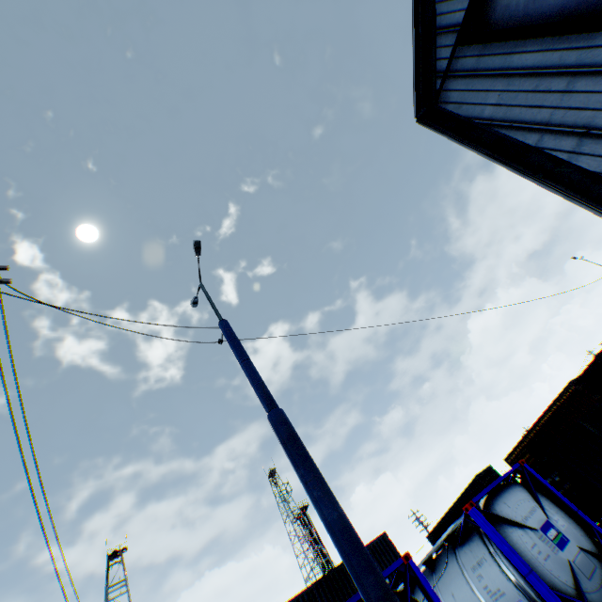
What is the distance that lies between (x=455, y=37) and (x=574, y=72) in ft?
13.8

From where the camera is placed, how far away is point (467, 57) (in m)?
9.76

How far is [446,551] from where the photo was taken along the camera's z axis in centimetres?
855

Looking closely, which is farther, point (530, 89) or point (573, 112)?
point (530, 89)

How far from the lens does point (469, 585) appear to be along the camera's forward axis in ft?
25.0

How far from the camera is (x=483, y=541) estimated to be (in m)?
7.33

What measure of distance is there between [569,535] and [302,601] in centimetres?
1513

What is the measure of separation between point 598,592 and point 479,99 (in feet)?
42.7

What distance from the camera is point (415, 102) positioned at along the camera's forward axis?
1105 centimetres

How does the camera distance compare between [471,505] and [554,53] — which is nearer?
[471,505]

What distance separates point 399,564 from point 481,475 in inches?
1183

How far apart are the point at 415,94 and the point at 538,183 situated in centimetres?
570

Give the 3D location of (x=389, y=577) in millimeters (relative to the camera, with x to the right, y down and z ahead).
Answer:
(5269, 16366, 17844)

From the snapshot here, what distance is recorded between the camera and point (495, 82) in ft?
30.0

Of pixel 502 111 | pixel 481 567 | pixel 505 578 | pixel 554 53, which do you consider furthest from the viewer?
pixel 502 111

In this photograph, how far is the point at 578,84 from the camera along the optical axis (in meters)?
7.60

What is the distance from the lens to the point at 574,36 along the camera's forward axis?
7.59 meters

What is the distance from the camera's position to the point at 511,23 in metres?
9.08

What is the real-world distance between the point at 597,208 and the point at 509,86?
4505 millimetres

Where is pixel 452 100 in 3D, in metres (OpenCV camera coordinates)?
(5.18, -6.85, 10.27)

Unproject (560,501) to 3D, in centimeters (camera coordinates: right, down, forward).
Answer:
(701, 543, 814)

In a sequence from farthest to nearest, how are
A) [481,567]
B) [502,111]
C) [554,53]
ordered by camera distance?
[502,111], [554,53], [481,567]
